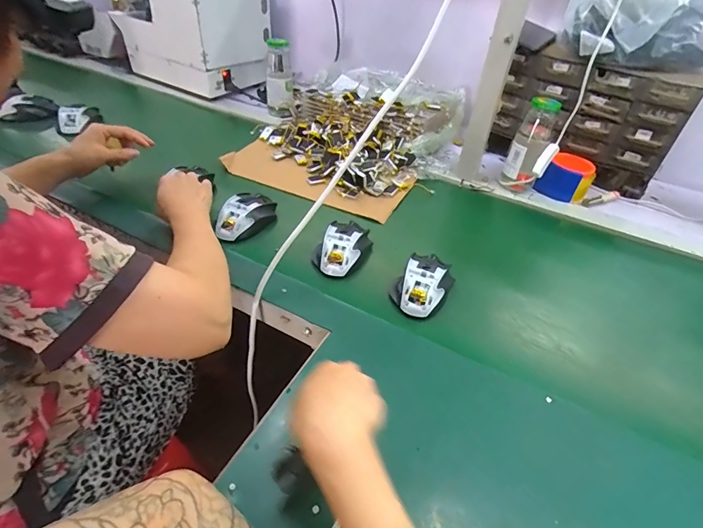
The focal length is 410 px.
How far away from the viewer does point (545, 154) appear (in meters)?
0.721

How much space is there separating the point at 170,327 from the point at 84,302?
8.0 cm

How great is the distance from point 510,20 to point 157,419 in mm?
808

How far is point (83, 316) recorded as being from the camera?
0.347 m

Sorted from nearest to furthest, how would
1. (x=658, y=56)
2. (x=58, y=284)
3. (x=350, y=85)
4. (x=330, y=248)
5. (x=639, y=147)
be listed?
(x=58, y=284) → (x=330, y=248) → (x=658, y=56) → (x=639, y=147) → (x=350, y=85)

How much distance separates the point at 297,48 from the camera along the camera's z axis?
110.7 cm

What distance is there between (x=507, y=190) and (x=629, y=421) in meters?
0.460

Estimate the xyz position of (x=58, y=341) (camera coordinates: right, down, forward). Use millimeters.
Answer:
(-257, 68, 355)

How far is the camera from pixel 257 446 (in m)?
0.396

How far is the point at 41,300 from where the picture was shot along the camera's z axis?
1.086 feet

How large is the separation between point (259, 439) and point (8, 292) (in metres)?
0.247

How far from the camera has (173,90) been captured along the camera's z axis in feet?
3.598

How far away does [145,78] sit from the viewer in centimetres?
109.1

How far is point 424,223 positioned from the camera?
2.598 feet

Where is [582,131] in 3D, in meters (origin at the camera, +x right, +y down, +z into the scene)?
(0.439, -0.251, 0.771)

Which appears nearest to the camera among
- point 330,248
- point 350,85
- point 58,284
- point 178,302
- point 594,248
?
point 58,284

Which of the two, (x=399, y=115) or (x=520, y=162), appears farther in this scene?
(x=399, y=115)

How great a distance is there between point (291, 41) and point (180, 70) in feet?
0.975

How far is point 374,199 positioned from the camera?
73.4 centimetres

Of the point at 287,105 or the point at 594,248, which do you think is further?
the point at 287,105

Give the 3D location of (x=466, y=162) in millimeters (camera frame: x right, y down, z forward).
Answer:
(221, -194, 779)

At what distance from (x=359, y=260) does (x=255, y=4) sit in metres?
0.713
